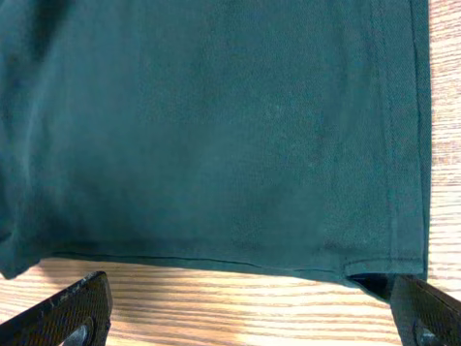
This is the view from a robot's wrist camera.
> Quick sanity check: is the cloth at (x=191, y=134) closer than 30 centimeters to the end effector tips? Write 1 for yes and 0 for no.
1
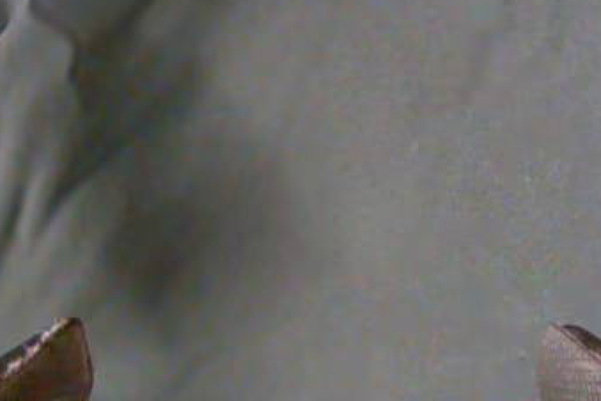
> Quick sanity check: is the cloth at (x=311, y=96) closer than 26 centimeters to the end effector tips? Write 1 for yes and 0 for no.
1
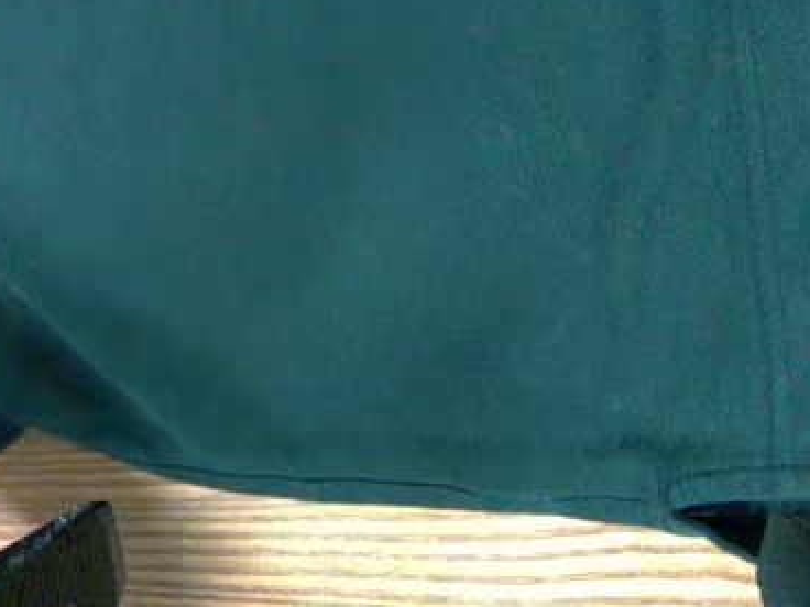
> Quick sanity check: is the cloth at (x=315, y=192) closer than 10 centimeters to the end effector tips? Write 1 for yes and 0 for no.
0
